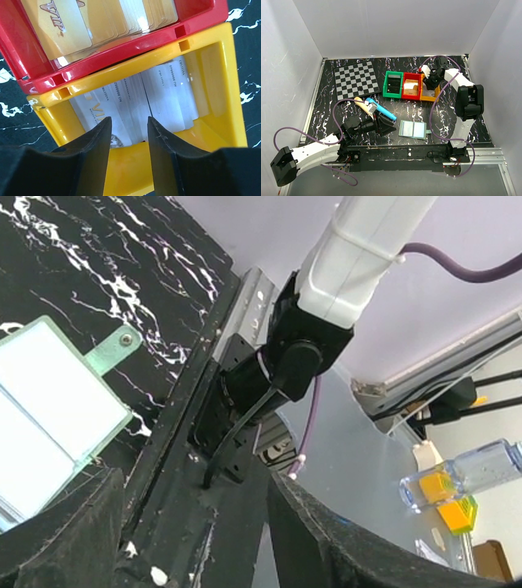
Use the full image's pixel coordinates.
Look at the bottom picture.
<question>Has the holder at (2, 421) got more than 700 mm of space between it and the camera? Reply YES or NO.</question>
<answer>NO</answer>
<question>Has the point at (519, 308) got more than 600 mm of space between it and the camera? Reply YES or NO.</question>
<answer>YES</answer>
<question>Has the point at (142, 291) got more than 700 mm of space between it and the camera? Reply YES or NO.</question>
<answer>NO</answer>
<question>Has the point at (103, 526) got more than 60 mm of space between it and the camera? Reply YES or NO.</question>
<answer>YES</answer>
